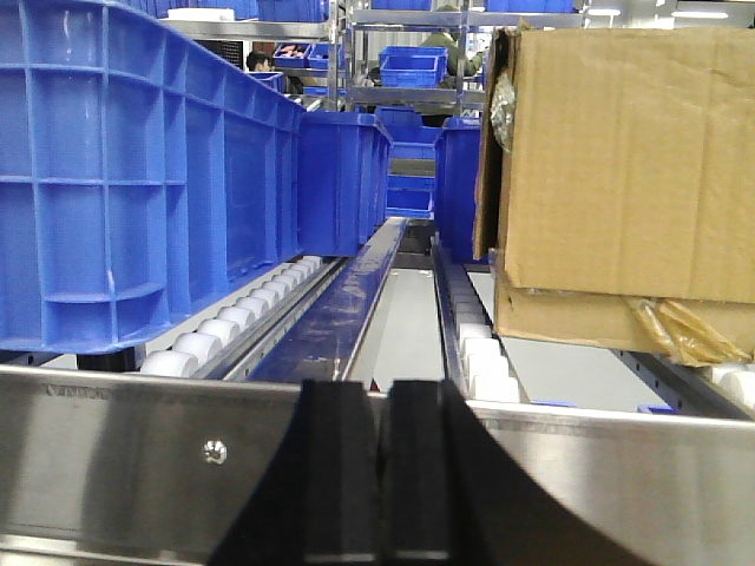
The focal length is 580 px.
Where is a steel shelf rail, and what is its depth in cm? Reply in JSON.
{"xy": [178, 461], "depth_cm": 22.8}
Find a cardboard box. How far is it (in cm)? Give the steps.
Location: (625, 177)
Endpoints: (614, 30), (614, 348)
Span in pixels = 348 - 30 = 318 px
Real span ≈ 19.0 cm
Depth = focal length * real span / span in pixels = 580 * 19.0 / 318 = 34.7 cm
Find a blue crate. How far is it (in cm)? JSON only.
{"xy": [131, 177], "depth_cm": 30.8}
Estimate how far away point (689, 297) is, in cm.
34.9
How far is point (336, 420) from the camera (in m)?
0.096
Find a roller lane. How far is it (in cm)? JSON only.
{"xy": [240, 322], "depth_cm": 38.5}
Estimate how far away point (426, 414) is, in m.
0.099
